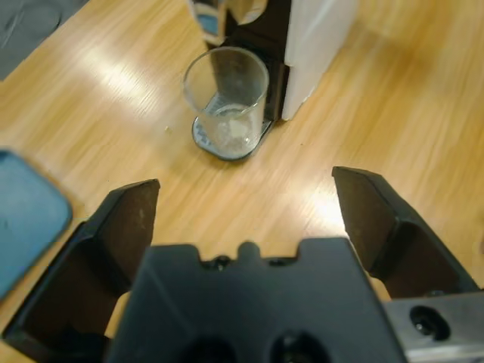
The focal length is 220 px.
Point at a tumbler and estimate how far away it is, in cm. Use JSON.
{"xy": [225, 95], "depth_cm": 27.4}
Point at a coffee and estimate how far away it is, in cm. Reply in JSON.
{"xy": [232, 131], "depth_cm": 21.2}
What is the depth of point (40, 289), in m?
0.06
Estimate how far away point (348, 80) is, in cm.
31.8
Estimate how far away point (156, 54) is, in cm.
34.0
